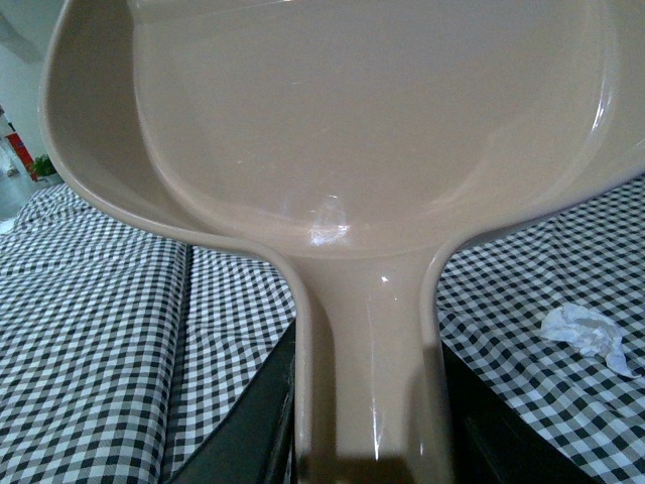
Check whether the distance from the camera to the point at 373,132 is below 10 cm. True or false?
false
Which sits further from the lens, the surface at 412,66 or the surface at 569,417?
The surface at 569,417, I'd say.
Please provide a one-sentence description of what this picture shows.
A glossy beige object with a broad upper part and a narrow stem fills the foreground, with a checkered cloth and a crumpled white item behind it.
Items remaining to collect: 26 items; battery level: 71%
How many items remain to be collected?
There are 26 items remaining to be collected.
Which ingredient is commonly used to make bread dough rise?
Yeast
From the camera's viewpoint, is the surface at 200,330 closer in than the surface at 330,55? True or false?
false
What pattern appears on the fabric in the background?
The fabric has a black-and-white checkered pattern.
